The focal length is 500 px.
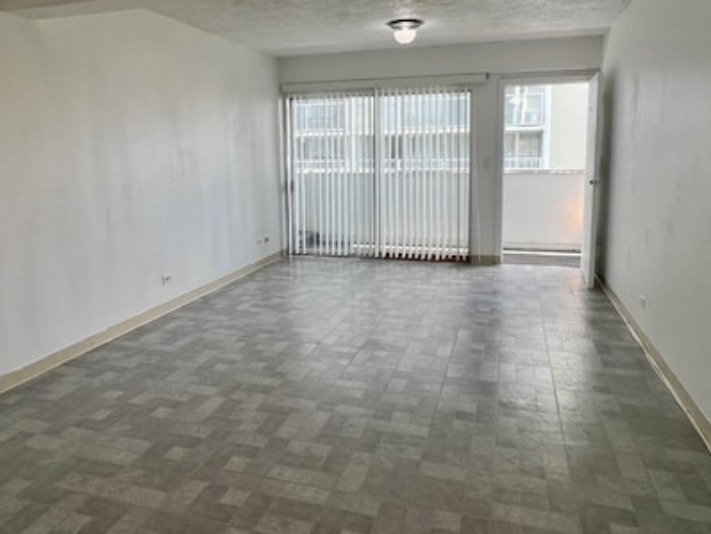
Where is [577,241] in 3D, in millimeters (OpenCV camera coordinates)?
(3140, -398, 7146)

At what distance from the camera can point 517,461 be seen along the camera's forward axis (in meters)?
2.39

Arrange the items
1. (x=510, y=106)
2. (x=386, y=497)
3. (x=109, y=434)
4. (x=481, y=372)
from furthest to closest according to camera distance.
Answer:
(x=510, y=106) > (x=481, y=372) > (x=109, y=434) > (x=386, y=497)

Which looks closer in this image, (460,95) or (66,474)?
(66,474)

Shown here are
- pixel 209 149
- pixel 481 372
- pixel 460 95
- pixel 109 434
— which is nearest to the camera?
pixel 109 434

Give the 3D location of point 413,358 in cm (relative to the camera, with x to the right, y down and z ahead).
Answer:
(39, 60, 353)

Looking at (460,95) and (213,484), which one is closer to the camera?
(213,484)

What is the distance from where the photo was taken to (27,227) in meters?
3.13

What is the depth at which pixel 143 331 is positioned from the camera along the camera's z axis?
4078 mm

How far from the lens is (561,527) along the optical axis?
2.00 metres

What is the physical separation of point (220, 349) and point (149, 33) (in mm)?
2736

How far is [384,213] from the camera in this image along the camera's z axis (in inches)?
259

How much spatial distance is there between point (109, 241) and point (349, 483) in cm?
270

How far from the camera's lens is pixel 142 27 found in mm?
3915

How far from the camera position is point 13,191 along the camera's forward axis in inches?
118

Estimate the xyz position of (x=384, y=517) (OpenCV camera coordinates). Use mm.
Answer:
(108, 945, 2044)

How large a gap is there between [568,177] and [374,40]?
3445 mm

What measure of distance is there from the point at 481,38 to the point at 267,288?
12.0 ft

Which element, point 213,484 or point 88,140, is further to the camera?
point 88,140

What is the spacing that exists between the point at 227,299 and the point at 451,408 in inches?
110

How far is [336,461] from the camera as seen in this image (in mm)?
2388

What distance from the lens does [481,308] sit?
4.61m

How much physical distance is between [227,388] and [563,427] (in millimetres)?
1876
